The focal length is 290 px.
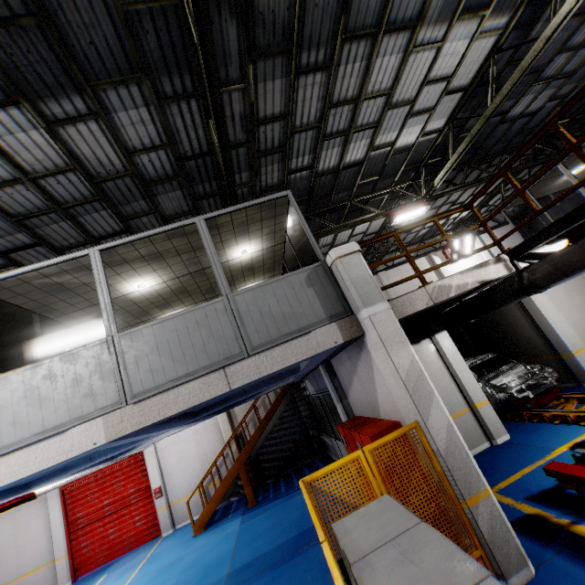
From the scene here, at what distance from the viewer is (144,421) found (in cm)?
447

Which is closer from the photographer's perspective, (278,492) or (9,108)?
(9,108)

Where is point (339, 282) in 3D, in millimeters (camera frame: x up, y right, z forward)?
(182, 893, 5551)

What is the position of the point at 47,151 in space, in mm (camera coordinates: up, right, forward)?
(2682, -4661, 5555)

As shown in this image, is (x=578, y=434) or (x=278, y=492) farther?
(x=278, y=492)

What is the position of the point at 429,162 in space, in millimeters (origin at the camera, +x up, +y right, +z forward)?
(5027, 5274, 11289)

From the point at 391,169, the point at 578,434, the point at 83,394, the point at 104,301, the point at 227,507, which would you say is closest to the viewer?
the point at 83,394

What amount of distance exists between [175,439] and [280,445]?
209 inches

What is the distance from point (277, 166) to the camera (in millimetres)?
8359

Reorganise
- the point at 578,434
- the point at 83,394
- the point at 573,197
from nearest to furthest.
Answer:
1. the point at 83,394
2. the point at 578,434
3. the point at 573,197

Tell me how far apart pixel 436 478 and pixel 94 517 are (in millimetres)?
16449

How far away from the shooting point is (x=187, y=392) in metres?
4.66

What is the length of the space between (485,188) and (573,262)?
7.35 ft

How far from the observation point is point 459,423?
821 centimetres

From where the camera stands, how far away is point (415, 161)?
36.0ft

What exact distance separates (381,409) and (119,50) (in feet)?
25.5

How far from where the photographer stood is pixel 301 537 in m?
7.65

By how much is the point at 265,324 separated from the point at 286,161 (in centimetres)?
523

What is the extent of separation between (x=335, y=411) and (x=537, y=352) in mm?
9463

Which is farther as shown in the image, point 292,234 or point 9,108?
point 292,234

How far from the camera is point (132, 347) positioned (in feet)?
16.0

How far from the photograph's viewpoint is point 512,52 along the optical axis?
26.3 feet

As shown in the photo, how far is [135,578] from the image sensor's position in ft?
32.5
